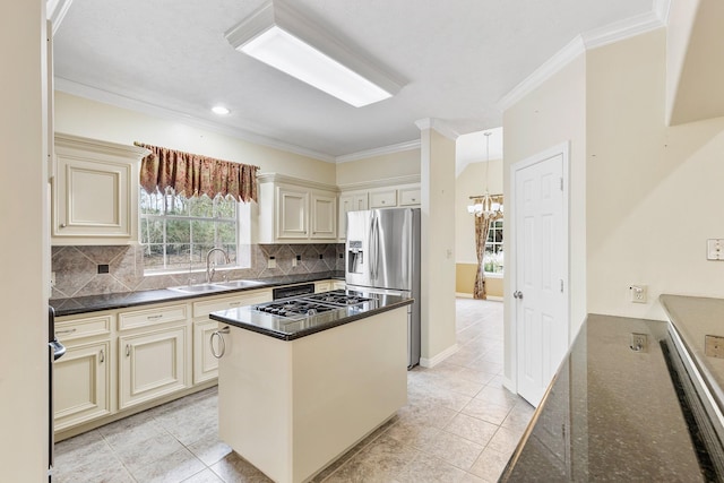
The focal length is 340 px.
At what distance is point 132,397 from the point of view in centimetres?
268

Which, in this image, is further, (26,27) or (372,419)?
(372,419)

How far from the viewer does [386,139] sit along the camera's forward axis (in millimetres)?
4500

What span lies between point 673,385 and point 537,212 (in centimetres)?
185

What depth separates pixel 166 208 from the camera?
3.60 metres

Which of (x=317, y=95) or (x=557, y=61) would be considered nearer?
(x=557, y=61)

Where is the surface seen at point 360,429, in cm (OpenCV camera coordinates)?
(-1, 127, 230)

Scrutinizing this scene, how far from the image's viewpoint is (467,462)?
217 centimetres

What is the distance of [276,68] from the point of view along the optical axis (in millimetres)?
2439

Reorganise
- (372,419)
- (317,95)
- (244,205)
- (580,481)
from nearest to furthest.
(580,481) → (372,419) → (317,95) → (244,205)

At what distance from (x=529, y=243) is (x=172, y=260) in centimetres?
353

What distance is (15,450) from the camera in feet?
2.50

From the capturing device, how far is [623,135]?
2174 mm

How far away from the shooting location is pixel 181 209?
12.2 feet

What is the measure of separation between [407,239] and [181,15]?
273 centimetres

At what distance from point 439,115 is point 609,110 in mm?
1720

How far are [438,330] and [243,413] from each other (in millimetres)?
2527

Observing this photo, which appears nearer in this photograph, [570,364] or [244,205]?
[570,364]

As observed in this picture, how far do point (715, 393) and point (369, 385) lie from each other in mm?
1840

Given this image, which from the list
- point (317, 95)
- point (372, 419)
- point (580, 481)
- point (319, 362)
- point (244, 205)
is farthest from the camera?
point (244, 205)

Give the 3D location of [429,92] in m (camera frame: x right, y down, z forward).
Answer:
(0.61, -1.35, 3.07)

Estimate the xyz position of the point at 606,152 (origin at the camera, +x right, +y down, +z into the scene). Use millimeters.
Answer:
(1606, -586, 2229)

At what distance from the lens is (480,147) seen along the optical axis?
22.3 ft
